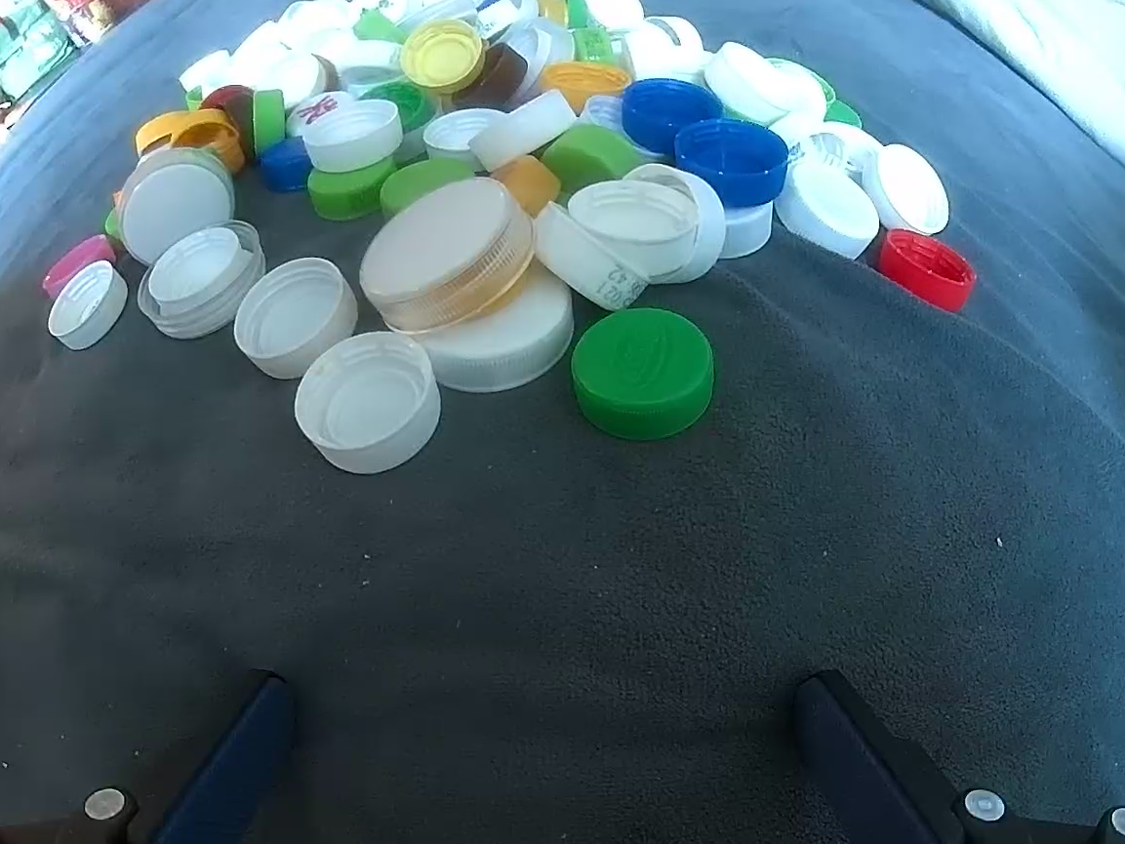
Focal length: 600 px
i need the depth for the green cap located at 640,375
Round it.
approx. 12 centimeters
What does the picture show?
A pile of colourful plastic bottle caps lies on a dark blue-grey cloth, with gripper fingers at the bottom edge.
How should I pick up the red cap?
Grip it gently by its outer sides so that it doesn't slip or get crushed.
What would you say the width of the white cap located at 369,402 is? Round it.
approx. 3 centimeters
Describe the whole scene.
Many plastic caps are heaped on a dark, soft-looking cloth, mostly white with some green, blue, orange, yellow, red and pink ones. The cloth in front of the pile is empty, and two dark gripper fingers reach in from the bottom. Pale fabric shows at the top right, and some colourful items are partly visible at the top left.
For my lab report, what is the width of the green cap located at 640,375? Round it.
approx. 3 centimeters
